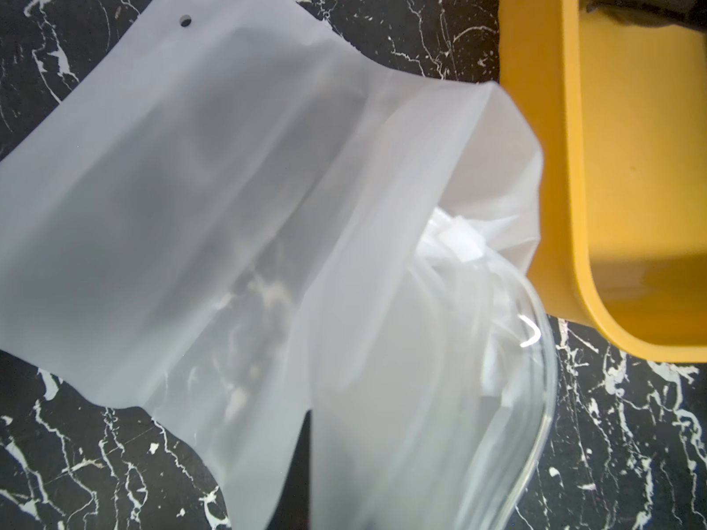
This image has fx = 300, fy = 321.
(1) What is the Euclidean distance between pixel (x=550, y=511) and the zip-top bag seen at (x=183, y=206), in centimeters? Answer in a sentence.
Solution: I'd say 32.4 cm.
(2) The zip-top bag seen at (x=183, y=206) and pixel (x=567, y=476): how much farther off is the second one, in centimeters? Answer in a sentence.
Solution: Pixel (x=567, y=476) is farther by 6.8 cm.
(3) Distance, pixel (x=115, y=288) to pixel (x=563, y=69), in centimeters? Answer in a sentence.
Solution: I'd say 25.9 cm.
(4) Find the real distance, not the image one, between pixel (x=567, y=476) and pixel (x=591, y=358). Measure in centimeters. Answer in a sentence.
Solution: It comes to 8.2 cm.
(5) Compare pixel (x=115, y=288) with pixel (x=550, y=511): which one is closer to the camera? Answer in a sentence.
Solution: Pixel (x=115, y=288) is nearer the lens.
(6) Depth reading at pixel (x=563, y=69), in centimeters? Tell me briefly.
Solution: 14.9 cm or so.
